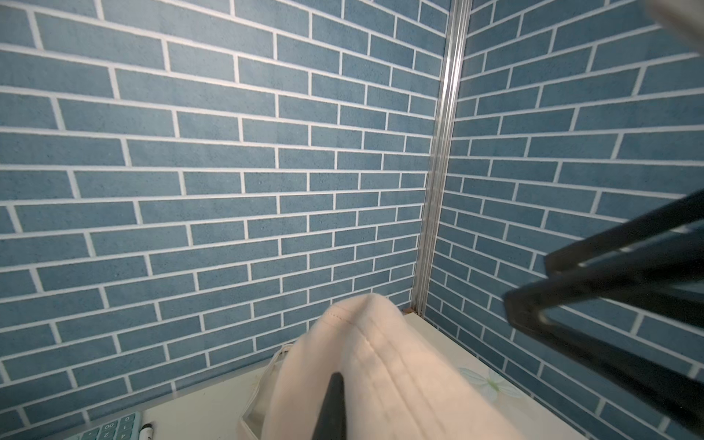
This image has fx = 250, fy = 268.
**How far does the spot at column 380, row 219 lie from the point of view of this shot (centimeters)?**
The camera is 63.9 centimeters from the spot at column 380, row 219.

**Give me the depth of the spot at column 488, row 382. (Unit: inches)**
It's about 20.0 inches away.

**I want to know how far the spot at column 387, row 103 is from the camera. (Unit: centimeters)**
Roughly 55.7 centimeters from the viewpoint.

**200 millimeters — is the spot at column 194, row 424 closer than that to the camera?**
no

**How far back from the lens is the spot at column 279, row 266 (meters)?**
About 0.528 meters.

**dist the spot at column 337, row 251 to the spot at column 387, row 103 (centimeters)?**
Somewhere around 34.0 centimeters.

